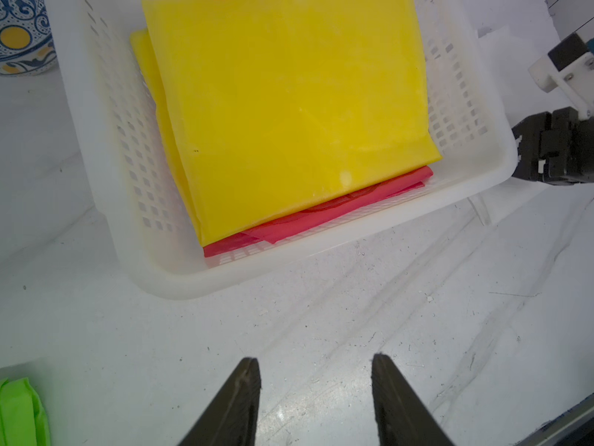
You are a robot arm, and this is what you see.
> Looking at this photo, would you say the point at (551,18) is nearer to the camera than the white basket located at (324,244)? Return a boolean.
false
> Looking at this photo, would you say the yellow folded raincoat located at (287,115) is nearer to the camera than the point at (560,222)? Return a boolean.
true
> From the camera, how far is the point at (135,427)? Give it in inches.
about 8.5 inches
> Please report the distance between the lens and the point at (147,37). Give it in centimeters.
about 21.2 centimeters
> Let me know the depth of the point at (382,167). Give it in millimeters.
about 237 millimeters
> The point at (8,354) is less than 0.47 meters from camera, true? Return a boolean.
true
